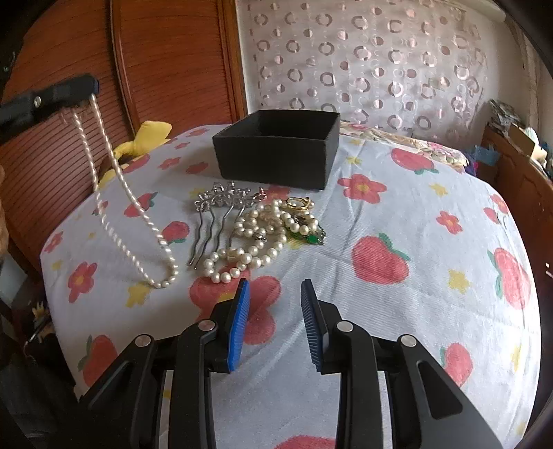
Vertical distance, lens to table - 5 inches
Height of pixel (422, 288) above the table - 0 inches
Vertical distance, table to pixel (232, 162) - 1 inch
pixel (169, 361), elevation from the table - 2 inches
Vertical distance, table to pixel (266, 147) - 2 inches
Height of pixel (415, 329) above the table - 0 inches
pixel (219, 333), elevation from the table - 2 inches
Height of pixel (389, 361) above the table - 2 inches
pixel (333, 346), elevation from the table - 2 inches
